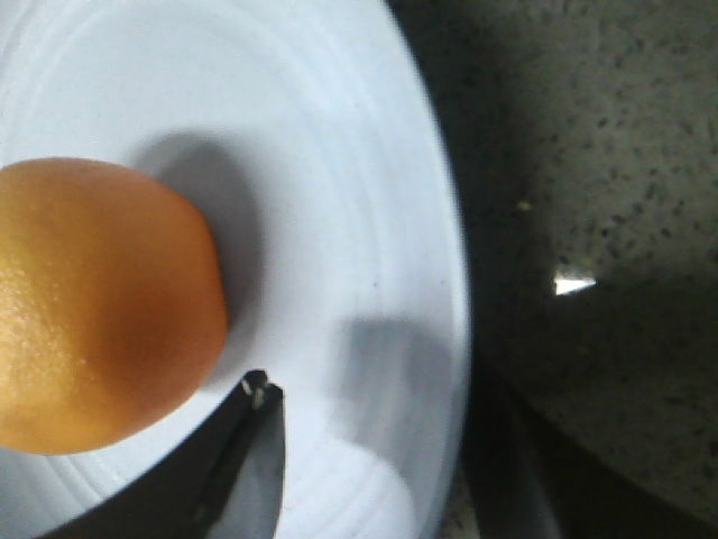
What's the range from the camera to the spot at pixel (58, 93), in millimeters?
About 201 mm.
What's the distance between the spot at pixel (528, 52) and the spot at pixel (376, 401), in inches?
About 3.5 in.
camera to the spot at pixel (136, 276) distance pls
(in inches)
About 5.0 in.
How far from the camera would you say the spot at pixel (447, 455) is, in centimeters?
About 11.6 cm.
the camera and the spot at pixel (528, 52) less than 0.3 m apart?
Yes.
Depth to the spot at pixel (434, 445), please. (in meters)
About 0.120 m.
